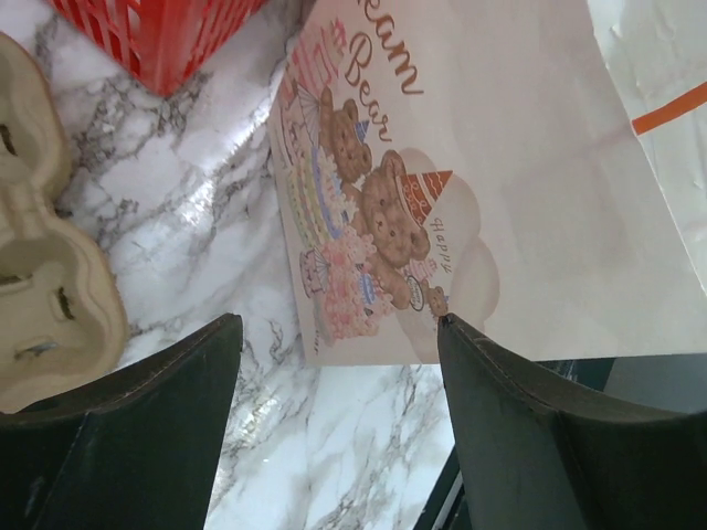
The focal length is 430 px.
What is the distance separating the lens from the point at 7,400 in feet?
0.74

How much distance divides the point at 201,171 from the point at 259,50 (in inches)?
4.77

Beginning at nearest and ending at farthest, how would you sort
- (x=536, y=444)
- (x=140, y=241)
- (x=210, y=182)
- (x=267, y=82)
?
(x=536, y=444) → (x=140, y=241) → (x=210, y=182) → (x=267, y=82)

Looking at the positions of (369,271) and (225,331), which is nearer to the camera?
(225,331)

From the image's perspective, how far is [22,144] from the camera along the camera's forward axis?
252 millimetres

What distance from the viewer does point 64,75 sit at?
0.30m

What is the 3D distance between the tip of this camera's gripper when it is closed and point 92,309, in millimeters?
173

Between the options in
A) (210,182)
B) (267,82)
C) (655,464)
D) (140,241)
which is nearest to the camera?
(655,464)

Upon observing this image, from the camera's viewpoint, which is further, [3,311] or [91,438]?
[3,311]

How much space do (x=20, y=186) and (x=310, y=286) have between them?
183 millimetres

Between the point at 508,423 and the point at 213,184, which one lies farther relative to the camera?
the point at 213,184

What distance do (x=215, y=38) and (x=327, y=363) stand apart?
0.25m

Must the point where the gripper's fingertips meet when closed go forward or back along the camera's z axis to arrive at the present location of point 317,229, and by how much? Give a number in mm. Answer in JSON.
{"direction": "forward", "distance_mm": 142}

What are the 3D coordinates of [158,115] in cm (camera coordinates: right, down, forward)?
(-15.1, -11.8, 32.7)

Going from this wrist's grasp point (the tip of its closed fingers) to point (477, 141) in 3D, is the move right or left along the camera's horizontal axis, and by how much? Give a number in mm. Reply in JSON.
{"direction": "right", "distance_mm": 49}

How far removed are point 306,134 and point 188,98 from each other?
12.8 centimetres

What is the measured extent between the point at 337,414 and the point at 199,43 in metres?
0.30

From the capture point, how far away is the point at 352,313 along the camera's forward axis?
0.27 metres

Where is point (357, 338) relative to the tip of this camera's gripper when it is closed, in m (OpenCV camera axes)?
(0.007, 0.024, 0.120)

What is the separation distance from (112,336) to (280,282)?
0.451ft

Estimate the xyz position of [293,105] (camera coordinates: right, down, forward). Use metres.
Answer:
(-0.043, -0.111, 0.292)

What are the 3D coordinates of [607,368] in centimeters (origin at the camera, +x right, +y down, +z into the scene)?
(30.4, 11.9, 52.0)

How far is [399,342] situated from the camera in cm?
22.9

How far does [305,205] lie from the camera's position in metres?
0.30

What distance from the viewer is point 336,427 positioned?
366mm

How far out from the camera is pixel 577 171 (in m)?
0.13

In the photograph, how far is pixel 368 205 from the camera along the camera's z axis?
22.5 centimetres
